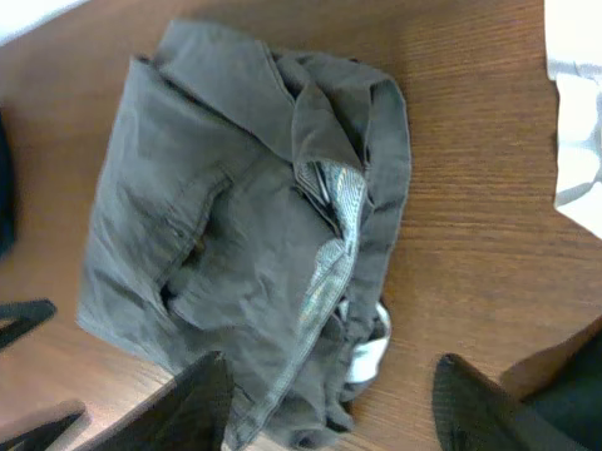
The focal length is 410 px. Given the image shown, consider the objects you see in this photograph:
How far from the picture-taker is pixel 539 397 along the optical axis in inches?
7.97

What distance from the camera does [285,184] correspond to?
0.848ft

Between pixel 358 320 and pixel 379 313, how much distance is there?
1.7cm

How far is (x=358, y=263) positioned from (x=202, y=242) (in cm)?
11.1

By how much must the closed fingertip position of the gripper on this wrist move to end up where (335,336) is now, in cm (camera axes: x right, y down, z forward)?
(1.6, 3.7, 16.5)

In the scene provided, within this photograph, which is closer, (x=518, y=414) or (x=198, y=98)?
(x=518, y=414)

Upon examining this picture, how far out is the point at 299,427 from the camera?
271 mm

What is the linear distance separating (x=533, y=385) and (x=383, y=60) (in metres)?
0.214

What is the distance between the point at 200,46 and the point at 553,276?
279mm

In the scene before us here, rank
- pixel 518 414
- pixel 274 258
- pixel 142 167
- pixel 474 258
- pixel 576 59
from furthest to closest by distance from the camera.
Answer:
pixel 142 167
pixel 274 258
pixel 474 258
pixel 576 59
pixel 518 414

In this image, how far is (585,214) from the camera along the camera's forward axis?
192 mm

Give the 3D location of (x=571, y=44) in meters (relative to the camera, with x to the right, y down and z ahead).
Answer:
(0.135, -0.090, 0.191)

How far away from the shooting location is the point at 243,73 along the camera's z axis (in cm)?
28.4

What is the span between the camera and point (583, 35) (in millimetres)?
186

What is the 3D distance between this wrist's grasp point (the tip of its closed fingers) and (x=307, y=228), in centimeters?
14.8

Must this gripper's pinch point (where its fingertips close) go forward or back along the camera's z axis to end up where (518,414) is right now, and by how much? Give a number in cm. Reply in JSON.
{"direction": "back", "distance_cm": 3.3}

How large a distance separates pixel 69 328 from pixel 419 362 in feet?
1.547

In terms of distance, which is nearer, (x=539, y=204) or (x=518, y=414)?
(x=518, y=414)

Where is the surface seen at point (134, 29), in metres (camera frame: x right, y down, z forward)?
(-0.168, -0.199, 0.423)

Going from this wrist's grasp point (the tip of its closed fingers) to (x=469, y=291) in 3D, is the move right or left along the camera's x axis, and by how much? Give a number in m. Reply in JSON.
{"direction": "right", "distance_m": 0.092}

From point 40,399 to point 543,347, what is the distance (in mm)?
665

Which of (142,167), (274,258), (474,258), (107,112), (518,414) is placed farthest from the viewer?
(107,112)

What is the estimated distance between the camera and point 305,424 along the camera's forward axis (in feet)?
0.886

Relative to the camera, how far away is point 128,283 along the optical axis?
1.020 feet

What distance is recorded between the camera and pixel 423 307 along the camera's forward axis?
0.251m

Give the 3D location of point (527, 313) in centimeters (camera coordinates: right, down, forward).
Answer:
(12.4, 4.9, 21.4)

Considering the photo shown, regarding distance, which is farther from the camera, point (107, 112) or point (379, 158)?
point (107, 112)
